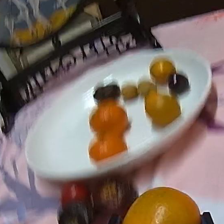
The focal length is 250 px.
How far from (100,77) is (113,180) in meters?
0.242

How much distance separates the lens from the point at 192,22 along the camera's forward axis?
0.551m

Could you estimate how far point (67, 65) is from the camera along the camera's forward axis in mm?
564

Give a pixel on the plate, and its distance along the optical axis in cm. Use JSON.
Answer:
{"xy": [60, 143], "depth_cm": 34.7}

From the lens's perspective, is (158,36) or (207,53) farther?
(158,36)

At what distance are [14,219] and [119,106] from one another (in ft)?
0.621

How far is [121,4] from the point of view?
50.0 centimetres

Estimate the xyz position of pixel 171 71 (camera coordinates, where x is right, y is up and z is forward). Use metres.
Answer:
(0.077, 0.055, 0.326)

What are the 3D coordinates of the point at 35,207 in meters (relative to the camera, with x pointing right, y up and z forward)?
(-0.095, -0.108, 0.274)

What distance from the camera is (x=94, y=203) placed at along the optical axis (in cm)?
20.7

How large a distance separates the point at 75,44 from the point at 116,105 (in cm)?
29.9

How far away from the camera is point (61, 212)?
20.6 centimetres

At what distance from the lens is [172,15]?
1123mm

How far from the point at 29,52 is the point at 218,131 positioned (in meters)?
1.481

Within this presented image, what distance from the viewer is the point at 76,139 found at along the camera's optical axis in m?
0.339

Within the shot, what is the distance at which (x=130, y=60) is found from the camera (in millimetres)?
414

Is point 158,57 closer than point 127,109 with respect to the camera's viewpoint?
No

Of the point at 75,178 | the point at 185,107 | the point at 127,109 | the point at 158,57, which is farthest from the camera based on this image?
the point at 158,57
